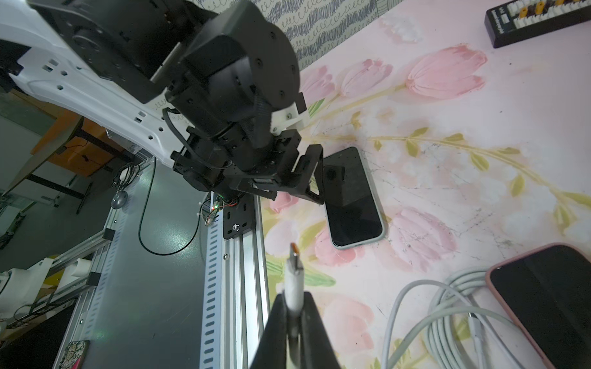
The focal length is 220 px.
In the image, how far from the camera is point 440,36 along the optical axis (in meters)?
0.392

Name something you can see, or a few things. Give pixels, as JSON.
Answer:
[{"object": "charging cable", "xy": [293, 283]}]

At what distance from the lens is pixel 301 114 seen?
12.23 inches

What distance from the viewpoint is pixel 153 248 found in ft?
1.710

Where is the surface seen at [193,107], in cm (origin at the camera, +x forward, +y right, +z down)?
(19.2, -9.1, -6.4)

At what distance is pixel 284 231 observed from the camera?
1.207 ft

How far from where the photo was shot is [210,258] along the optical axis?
41.9 centimetres

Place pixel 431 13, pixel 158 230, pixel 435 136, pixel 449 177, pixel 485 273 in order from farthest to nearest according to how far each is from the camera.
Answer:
pixel 158 230
pixel 431 13
pixel 435 136
pixel 449 177
pixel 485 273

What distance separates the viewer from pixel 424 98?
0.353 metres

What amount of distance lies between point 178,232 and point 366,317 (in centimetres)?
43.4

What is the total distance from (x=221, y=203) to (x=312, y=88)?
1.054ft

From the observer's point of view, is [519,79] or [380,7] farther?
[380,7]

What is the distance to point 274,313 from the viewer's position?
80mm

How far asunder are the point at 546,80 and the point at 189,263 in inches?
24.44

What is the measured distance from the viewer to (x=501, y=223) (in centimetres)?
24.0

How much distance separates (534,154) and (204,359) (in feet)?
1.652

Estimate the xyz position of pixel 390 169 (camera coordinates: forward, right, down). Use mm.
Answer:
(326, 140, -21)

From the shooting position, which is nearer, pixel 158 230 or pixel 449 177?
pixel 449 177
